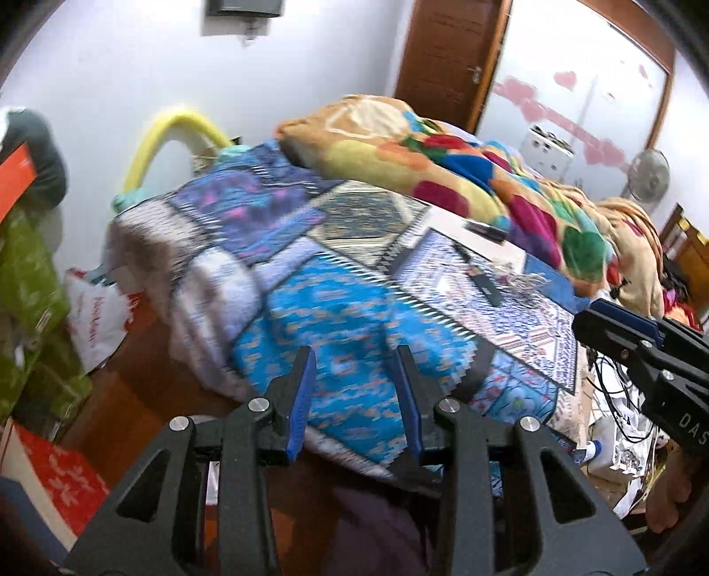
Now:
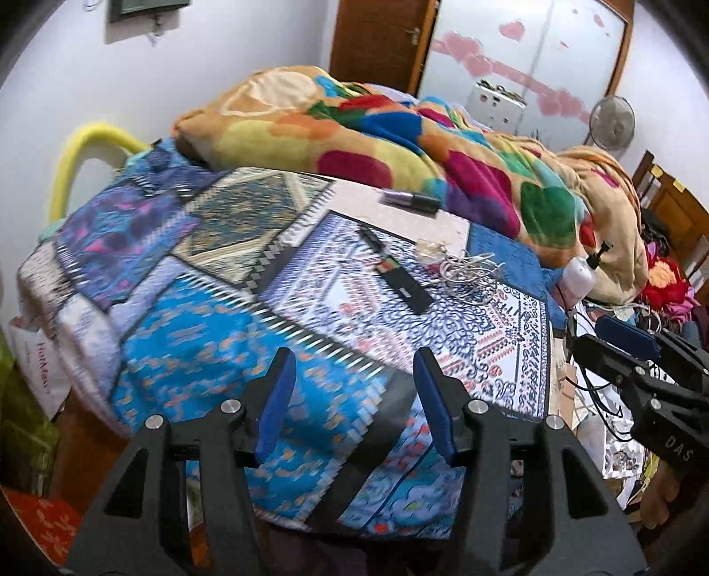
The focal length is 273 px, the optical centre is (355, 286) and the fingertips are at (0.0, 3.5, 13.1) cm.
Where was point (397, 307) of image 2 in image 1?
[481, 299]
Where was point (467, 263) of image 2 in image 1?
[524, 278]
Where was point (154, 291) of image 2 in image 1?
[297, 259]
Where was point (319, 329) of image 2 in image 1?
[433, 305]
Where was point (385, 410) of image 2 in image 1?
[477, 361]
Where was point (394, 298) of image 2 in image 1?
[479, 293]
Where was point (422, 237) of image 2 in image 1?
[495, 257]
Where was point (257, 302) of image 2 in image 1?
[391, 280]
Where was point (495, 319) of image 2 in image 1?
[541, 319]
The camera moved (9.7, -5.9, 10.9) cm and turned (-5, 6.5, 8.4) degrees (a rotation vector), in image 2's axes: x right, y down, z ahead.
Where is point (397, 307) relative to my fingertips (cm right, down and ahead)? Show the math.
In image 1: (481, 299)
Lens distortion: too large to triangulate
Estimated depth ≈ 27.6 cm
Right of the camera = (x - centre x) * depth / focal length = (397 - 355) * 27.6 / 273 = 4.2 cm
Down from the camera = (y - centre y) * depth / focal length = (307 - 286) * 27.6 / 273 = 2.1 cm
Offset = (right, down, depth) - fingertips = (4.2, 2.1, 27.6) - (0.0, 3.5, 13.1) = (4.2, -1.4, 14.5) cm
Between the fingers? no
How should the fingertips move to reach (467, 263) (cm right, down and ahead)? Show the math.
In image 1: (524, 278)
Lens distortion: too large to triangulate
Estimated depth ≈ 31.3 cm
Right of the camera ≈ 13.7 cm
Down from the camera ≈ -2.8 cm
Offset = (right, down, depth) - fingertips = (13.7, -2.8, 31.3) - (0.0, 3.5, 13.1) = (13.7, -6.3, 18.2) cm
Between the fingers? no
